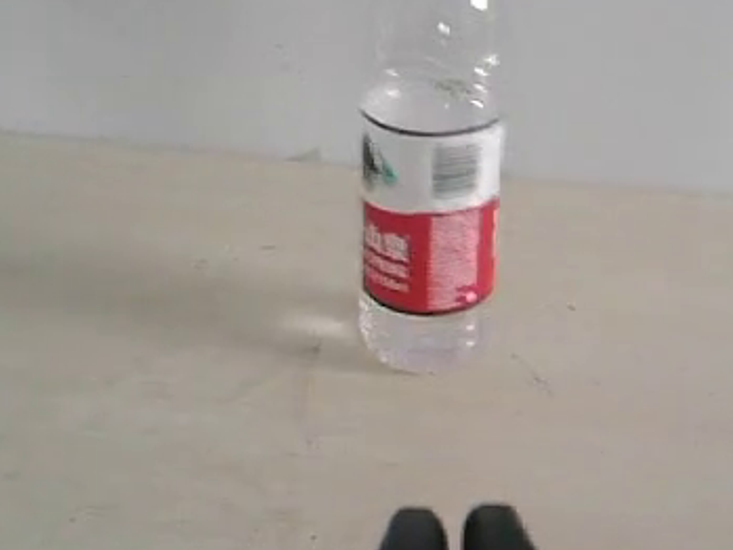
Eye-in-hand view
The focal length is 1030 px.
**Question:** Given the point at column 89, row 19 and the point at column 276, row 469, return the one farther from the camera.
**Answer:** the point at column 89, row 19

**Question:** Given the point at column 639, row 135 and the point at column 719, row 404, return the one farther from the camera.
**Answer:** the point at column 639, row 135

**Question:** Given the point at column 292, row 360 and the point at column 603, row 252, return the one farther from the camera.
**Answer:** the point at column 603, row 252

